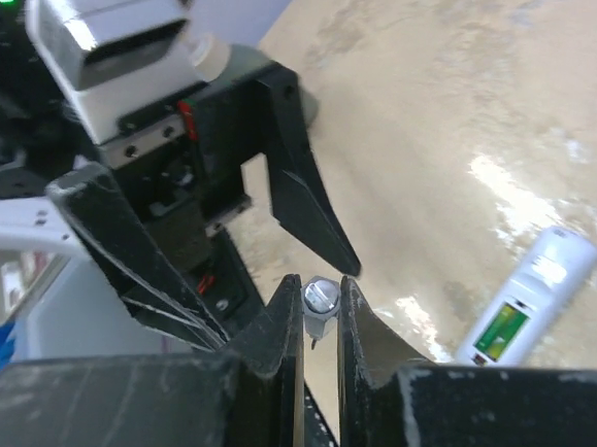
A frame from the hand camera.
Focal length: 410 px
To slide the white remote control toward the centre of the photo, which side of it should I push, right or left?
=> right
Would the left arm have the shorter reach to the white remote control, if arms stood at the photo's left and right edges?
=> no
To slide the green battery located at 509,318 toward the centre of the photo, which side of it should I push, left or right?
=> right
